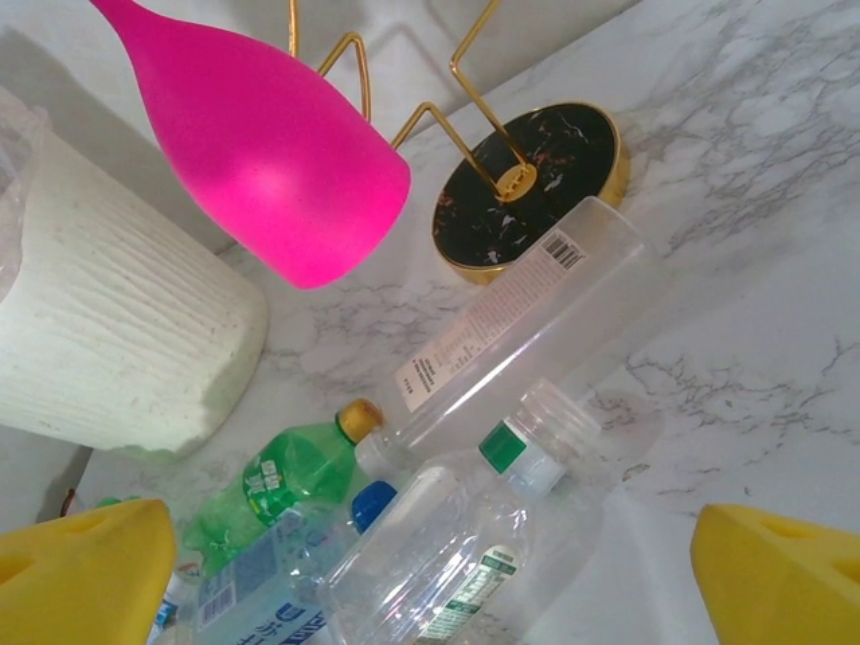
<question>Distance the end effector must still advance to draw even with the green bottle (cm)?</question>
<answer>I'd say 19.9 centimeters.</answer>
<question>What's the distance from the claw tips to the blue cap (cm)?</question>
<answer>The gap is 21.7 centimeters.</answer>
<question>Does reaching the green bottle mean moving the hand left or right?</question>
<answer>Left, no doubt.</answer>
